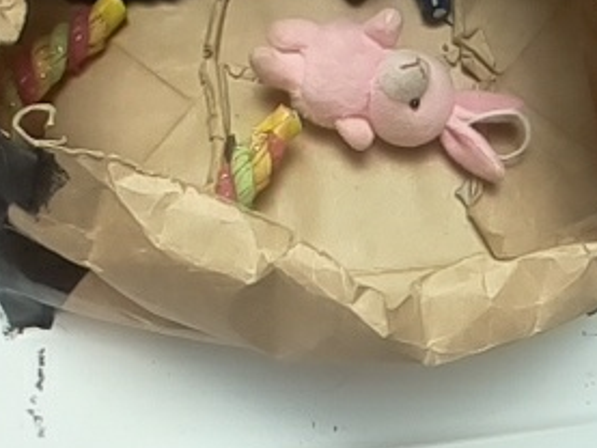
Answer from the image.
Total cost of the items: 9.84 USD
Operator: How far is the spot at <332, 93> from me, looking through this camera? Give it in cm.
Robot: 29.0 centimetres
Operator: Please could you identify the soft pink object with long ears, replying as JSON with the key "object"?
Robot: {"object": "plush rabbit"}
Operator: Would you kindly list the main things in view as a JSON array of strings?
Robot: ["pink plush rabbit", "colourful twisted items with yellow ends", "crumpled brown paper container", "white surface"]
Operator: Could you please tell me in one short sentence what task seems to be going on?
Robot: Small items seem to be being put into or taken out of a container made of brown paper.
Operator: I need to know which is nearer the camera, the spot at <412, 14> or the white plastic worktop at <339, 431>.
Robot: the white plastic worktop at <339, 431>
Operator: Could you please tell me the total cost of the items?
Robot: 9.84 USD
